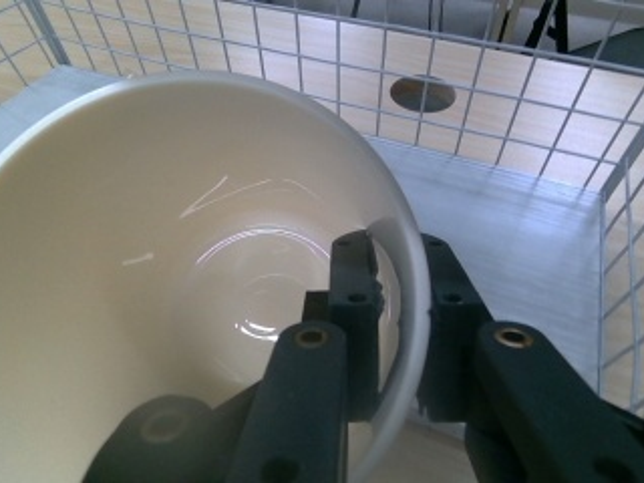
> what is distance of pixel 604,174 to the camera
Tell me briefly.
In camera coordinates, pixel 604,174 has a depth of 10.1 in.
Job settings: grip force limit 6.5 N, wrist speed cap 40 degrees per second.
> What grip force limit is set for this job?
The grip force limit is 6.5 N.
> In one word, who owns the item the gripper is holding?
Unknown
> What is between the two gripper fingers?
The rim of the cream container
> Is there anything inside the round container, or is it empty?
It looks empty
